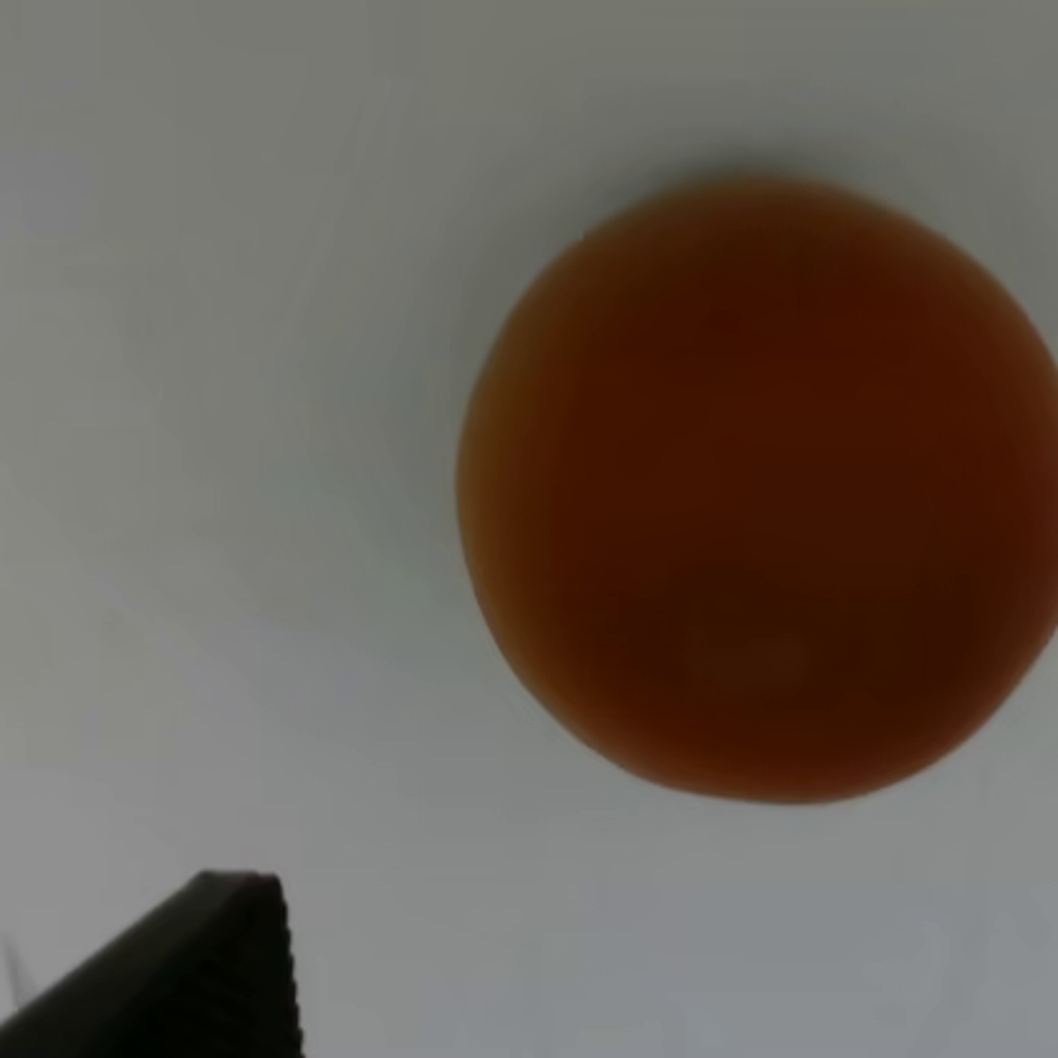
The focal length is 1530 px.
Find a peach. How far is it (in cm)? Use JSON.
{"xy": [771, 488], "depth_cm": 14.0}
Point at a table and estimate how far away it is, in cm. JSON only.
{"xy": [167, 296], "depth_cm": 17.1}
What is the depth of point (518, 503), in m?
0.151
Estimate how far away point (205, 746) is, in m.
0.186
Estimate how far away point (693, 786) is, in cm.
15.7
